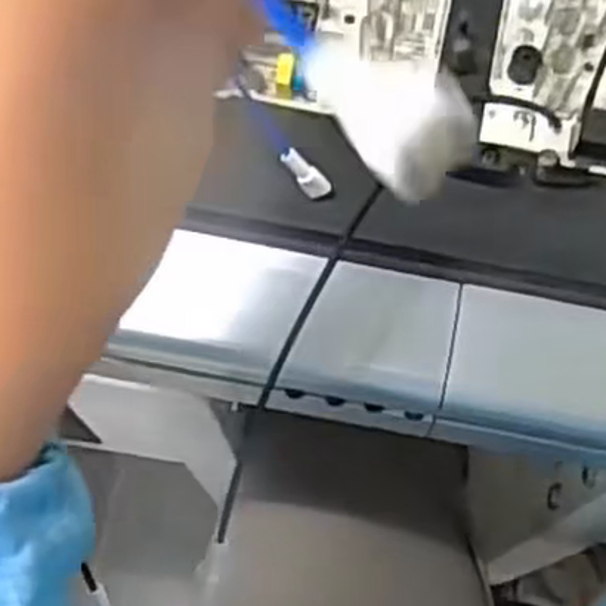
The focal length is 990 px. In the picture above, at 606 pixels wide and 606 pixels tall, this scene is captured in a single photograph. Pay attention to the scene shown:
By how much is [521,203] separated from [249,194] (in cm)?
10.5

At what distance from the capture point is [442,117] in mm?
393

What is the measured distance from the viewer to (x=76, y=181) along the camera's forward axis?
0.605 ft

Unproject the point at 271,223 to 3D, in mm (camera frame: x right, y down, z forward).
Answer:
(-11, -29, 376)

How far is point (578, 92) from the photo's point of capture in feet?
1.285

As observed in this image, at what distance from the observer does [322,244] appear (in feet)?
1.250

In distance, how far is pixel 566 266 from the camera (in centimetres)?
37.7

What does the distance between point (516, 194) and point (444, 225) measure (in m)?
0.032

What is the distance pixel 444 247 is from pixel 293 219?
0.191 feet

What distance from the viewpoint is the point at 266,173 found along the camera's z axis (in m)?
0.373

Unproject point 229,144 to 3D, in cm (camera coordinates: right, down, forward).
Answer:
(-2.5, -5.6, 36.8)

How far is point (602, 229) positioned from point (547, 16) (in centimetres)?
9.1

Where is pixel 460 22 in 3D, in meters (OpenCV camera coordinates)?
(0.062, -0.108, 0.397)

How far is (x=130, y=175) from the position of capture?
0.632ft

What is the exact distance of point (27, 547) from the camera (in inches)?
7.44

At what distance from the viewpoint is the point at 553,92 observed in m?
0.394
